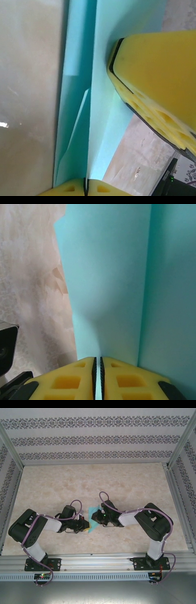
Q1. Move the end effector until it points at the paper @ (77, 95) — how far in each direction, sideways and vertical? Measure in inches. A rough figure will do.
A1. left: 0 and up: 2

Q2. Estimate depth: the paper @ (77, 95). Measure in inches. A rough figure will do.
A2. 3

